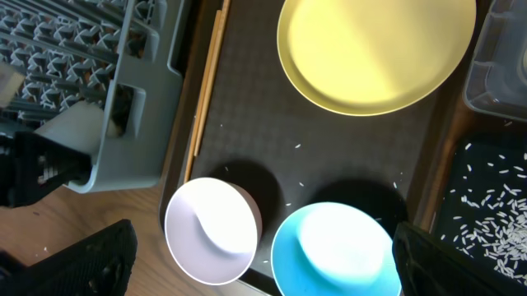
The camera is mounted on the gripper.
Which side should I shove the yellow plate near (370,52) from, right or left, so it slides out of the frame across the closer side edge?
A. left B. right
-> A.
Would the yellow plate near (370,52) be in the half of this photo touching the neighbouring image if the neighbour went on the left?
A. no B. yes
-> A.
